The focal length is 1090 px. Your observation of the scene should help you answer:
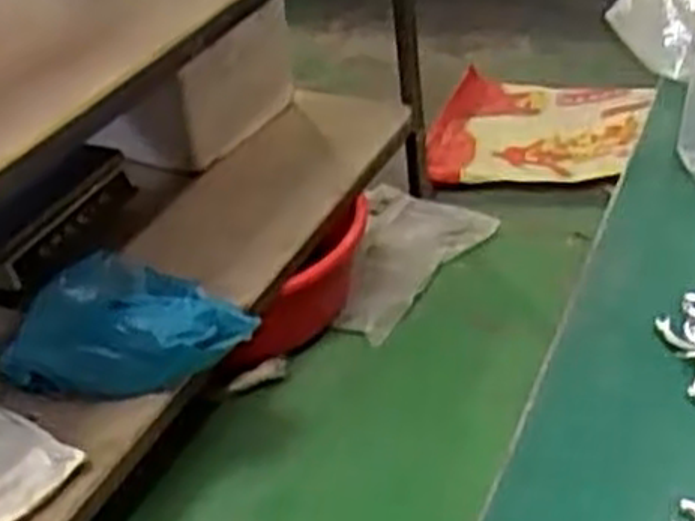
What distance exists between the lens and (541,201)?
182.6cm

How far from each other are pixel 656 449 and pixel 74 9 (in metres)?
1.052

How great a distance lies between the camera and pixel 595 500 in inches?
15.51

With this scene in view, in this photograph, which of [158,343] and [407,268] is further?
[407,268]

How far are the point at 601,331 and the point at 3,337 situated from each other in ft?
3.610

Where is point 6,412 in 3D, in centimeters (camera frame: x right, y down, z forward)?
(-39.2, 17.4, 124.4)

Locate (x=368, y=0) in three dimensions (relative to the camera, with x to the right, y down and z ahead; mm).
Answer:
(49, -597, 2471)

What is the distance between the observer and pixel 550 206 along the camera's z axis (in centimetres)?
181.9

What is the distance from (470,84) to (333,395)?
85.1 cm

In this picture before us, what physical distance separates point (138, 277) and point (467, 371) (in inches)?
20.67

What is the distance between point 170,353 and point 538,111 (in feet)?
3.515

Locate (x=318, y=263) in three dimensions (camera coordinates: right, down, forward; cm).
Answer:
(-3.9, 0.4, 148.1)

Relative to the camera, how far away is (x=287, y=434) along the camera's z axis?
147.1 cm

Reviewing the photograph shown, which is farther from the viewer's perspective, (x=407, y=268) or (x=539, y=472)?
(x=407, y=268)

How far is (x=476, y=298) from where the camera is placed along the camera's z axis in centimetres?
170.3

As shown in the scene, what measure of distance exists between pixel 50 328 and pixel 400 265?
2.317 feet

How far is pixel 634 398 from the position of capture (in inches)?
17.11

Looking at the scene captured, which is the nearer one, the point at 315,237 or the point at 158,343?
the point at 158,343

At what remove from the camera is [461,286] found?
1.726 metres

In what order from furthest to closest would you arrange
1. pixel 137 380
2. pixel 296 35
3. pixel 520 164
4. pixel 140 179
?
pixel 296 35 > pixel 520 164 > pixel 140 179 > pixel 137 380

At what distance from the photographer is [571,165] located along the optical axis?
185.7cm

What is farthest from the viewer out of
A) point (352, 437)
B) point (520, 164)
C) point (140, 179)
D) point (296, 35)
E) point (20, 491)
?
point (296, 35)

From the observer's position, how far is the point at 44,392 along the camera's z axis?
127.6 centimetres
